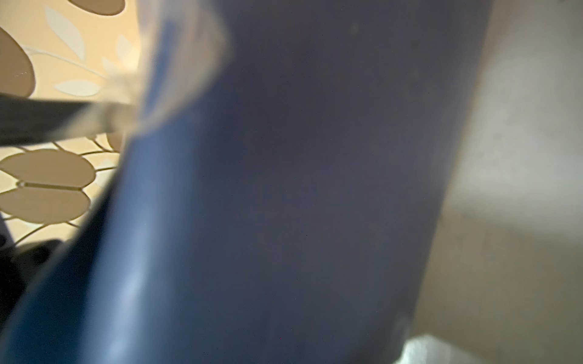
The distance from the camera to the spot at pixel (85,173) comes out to 49 cm.
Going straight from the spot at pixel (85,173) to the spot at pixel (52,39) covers 27 cm.
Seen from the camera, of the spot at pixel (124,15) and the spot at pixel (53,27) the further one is the spot at pixel (124,15).
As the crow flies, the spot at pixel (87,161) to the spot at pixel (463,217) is 70 cm.
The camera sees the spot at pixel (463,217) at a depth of 6 cm.
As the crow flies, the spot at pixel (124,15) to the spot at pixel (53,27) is 13 cm.
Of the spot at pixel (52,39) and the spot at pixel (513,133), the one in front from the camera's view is the spot at pixel (513,133).
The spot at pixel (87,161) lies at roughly 49 cm from the camera.
